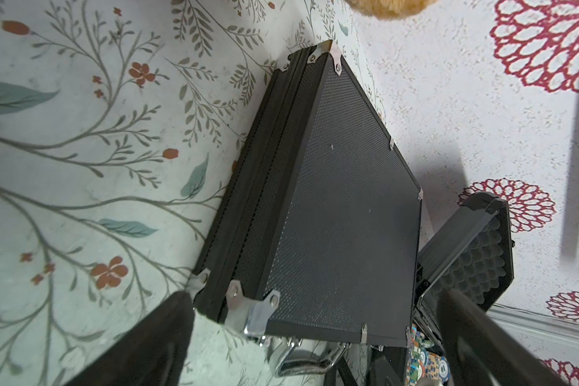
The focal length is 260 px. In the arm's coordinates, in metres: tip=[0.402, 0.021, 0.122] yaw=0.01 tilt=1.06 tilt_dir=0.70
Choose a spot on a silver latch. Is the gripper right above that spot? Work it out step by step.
Silver latch: at (250, 312)
Spot straight below the gripper: (173, 257)
Error right in the image: about 0.010 m
Error up in the image: about -0.018 m
Image right, in the arm's axes = (cos(yaw), sin(yaw)) = (cos(0.01), sin(0.01)) = (1.000, 0.010)
Image up, in the arm's axes = (-sin(yaw), cos(yaw)) = (-0.010, 1.000)
Move = error right * image right + error up * image up = 0.010 * (1.000, 0.010) + (-0.018) * (-0.010, 1.000) = (0.010, -0.018) m
New position = tip + move = (0.402, 0.021) + (0.010, -0.018) = (0.412, 0.003) m
Distance to move = sqrt(0.010^2 + (-0.018)^2) = 0.021 m
Lined up (within 0.02 m)? 0.021 >= 0.02, so no
